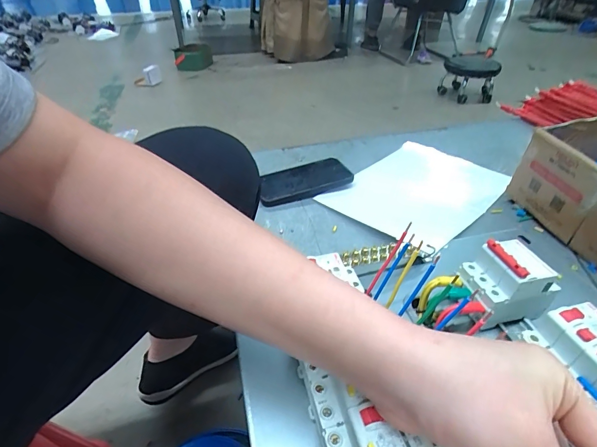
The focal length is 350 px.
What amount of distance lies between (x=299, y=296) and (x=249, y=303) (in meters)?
0.034

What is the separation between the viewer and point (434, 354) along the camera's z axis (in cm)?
19.0

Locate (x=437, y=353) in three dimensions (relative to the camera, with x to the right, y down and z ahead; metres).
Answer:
(0.077, 0.072, 0.191)

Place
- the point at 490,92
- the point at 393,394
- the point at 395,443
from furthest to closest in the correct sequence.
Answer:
the point at 490,92 → the point at 395,443 → the point at 393,394

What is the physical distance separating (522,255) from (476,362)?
220 mm

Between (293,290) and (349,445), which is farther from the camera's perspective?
(349,445)

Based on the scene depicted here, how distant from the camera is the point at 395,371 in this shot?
0.623 feet

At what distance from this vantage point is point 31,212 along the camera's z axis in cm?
24.3

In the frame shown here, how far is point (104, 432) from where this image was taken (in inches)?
27.32

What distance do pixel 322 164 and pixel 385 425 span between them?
1.563 feet

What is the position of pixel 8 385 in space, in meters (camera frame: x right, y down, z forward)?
(-0.275, 0.154, 0.328)

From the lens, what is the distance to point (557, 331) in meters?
0.285

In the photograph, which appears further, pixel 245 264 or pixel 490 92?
pixel 490 92

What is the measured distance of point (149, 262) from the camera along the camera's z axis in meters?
0.231

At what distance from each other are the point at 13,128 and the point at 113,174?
6.0 centimetres

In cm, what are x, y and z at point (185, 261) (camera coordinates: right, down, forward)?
(-7.3, 2.5, 22.4)

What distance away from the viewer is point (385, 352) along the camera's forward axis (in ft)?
0.634

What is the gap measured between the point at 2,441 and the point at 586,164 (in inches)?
28.22

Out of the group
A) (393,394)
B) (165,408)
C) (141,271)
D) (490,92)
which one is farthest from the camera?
(490,92)

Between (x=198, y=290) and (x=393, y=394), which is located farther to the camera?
(x=198, y=290)

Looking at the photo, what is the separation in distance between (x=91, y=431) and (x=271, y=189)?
0.605 metres

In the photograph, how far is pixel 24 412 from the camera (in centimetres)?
32.9

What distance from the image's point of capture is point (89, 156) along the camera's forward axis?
0.241m
